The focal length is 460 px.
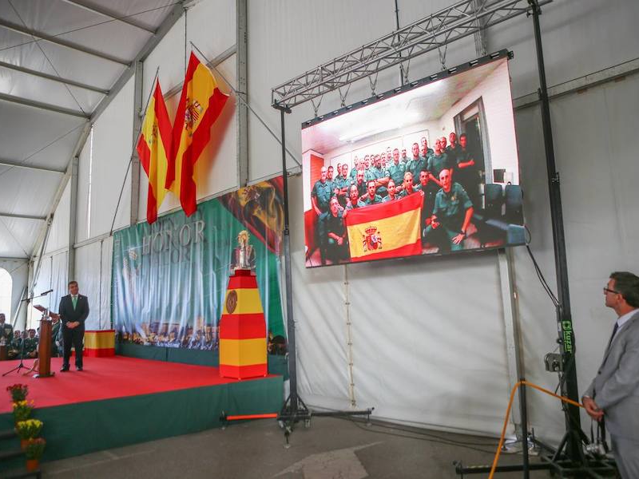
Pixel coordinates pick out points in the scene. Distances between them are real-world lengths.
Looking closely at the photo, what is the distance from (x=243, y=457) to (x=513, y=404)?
223 cm

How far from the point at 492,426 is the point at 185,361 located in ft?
16.5

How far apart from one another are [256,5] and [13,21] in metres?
5.30

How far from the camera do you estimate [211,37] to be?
774 centimetres

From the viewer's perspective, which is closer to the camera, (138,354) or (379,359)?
(379,359)

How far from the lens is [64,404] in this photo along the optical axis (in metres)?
3.87

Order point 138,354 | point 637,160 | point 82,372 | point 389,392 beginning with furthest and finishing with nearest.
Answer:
point 138,354
point 82,372
point 389,392
point 637,160

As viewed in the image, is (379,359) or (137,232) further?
(137,232)

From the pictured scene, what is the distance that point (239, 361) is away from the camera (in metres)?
5.04

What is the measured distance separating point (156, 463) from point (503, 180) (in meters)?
3.52

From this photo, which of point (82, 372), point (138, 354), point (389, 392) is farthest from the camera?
point (138, 354)

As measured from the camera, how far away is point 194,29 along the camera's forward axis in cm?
828

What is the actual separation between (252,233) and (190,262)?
175cm

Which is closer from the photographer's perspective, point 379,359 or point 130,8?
point 379,359

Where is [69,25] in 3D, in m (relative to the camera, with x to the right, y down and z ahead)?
(-4.86, -4.16, 9.00)

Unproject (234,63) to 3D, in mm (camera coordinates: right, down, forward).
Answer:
(-1321, -2742, 7131)

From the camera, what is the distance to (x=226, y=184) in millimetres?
7185

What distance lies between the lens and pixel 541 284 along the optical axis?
12.1ft

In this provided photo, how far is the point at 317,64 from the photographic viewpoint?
18.7 feet

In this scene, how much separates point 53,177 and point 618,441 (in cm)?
1526

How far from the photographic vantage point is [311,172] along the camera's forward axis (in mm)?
5093

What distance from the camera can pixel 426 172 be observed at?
4117 mm

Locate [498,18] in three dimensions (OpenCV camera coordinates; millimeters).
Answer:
(1624, -2008, 4115)
